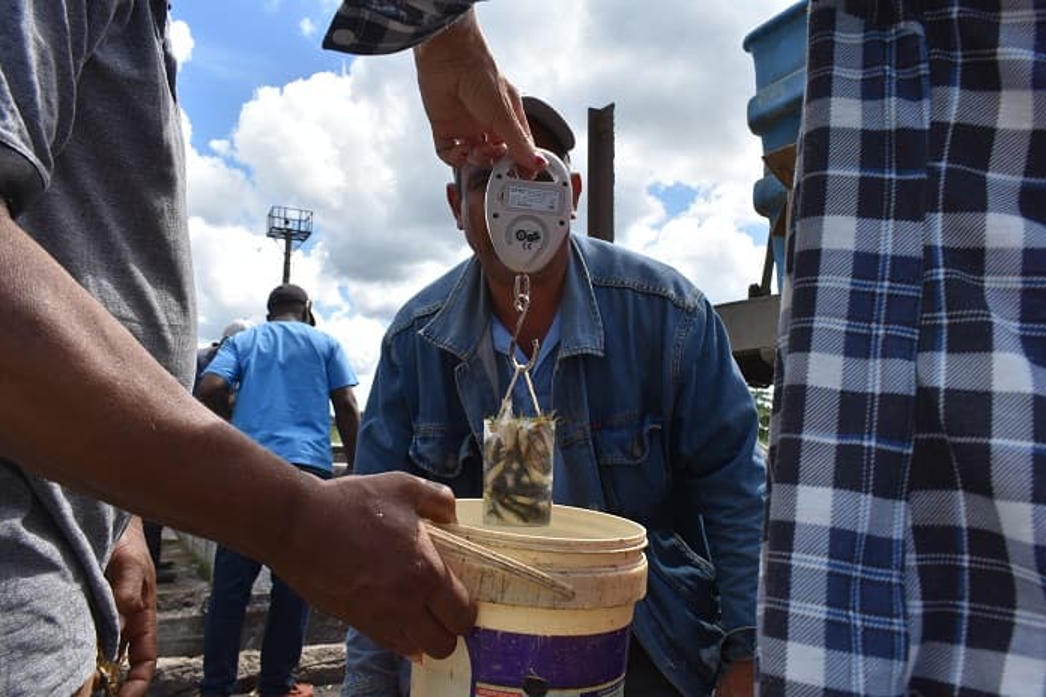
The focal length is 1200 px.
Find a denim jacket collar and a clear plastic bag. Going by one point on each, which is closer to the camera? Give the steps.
Denim jacket collar: pixel (477, 308), depth ≈ 220.3 cm
Clear plastic bag: pixel (517, 469), depth ≈ 167.3 cm
Compare the depths: 167.3 < 220.3
Answer: clear plastic bag
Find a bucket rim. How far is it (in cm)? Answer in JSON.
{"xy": [552, 543], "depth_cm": 151.6}
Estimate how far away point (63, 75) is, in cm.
133.0
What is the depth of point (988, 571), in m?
1.184
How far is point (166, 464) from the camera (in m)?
1.274
